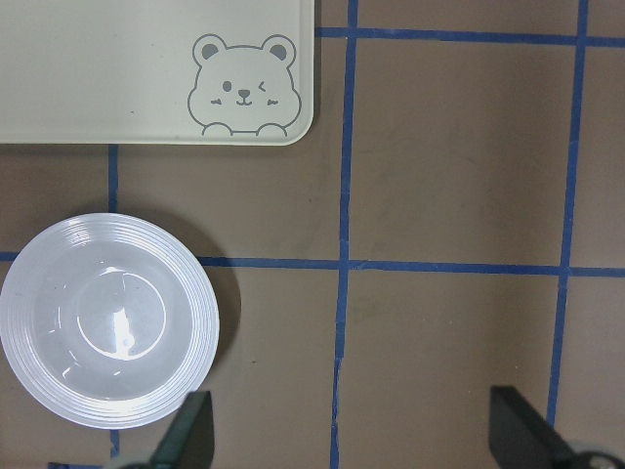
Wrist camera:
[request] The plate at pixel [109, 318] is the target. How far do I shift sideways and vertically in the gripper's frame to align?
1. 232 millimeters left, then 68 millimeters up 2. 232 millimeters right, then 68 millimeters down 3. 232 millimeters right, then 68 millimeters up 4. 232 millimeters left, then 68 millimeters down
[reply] 4
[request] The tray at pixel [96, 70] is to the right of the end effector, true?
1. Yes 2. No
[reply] 2
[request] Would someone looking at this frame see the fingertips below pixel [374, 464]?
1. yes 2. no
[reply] 2
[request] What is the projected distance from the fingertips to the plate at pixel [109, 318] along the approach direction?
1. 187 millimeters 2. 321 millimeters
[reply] 2
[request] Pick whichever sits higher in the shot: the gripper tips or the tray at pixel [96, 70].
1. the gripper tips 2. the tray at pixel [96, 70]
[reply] 2
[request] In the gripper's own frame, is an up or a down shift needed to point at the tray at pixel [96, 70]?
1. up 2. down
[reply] 1
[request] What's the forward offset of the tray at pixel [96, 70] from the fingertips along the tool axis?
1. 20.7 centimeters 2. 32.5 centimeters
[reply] 2
